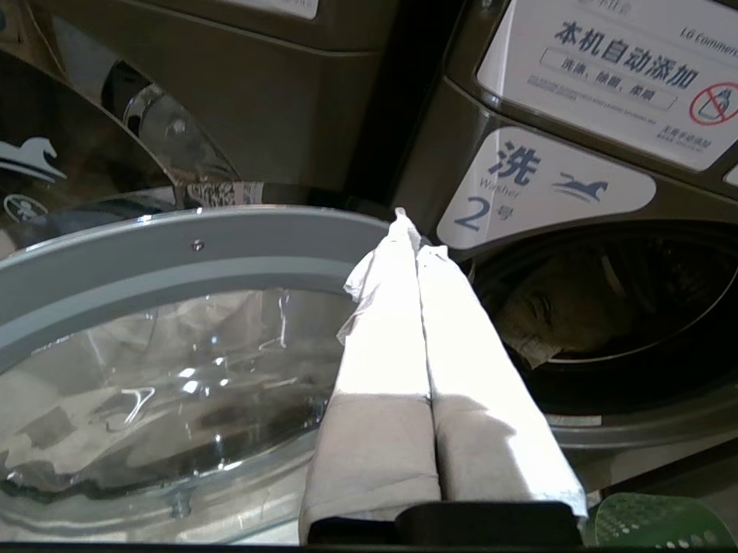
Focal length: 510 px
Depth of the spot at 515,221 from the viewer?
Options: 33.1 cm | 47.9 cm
47.9 cm
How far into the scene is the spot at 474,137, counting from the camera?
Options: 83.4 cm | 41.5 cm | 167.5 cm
41.5 cm
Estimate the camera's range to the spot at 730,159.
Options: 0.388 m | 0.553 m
0.388 m
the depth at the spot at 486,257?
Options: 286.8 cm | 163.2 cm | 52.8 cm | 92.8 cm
52.8 cm
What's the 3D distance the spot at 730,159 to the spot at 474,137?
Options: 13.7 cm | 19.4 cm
19.4 cm
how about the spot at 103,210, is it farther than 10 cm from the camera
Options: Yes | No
Yes
